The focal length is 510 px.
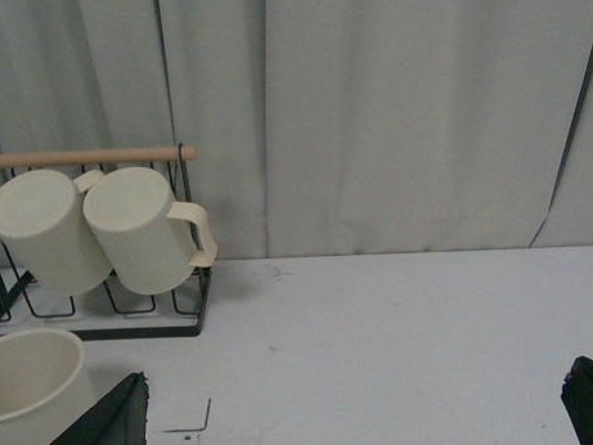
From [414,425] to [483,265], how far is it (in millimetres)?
282

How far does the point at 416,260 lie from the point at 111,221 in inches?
14.99

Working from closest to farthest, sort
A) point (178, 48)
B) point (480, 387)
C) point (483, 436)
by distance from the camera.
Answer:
point (483, 436)
point (480, 387)
point (178, 48)

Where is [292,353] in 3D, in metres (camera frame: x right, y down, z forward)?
(-0.004, 0.127, 0.490)

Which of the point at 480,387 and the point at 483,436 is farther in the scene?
the point at 480,387

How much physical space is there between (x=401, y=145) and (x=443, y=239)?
15.0 centimetres

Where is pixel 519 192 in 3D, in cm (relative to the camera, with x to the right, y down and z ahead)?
(25.9, -3.5, 60.0)

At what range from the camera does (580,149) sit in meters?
0.566

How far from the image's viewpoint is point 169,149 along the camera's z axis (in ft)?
1.622

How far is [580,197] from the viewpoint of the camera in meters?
0.605

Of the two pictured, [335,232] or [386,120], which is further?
[335,232]

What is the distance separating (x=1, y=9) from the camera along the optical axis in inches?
18.12

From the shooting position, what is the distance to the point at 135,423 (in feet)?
0.296

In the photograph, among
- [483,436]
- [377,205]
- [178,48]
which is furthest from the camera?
[377,205]

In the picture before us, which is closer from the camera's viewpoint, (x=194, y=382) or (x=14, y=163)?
(x=194, y=382)

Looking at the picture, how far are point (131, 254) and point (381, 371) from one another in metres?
0.248

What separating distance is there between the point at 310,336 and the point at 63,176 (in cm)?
27.6

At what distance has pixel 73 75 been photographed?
0.516 meters

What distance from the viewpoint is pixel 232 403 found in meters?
0.433

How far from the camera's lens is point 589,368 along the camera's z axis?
91 millimetres

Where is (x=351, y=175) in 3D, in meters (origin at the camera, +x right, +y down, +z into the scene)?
(0.063, -0.052, 0.587)

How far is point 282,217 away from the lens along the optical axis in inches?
24.39

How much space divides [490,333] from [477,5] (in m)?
0.317
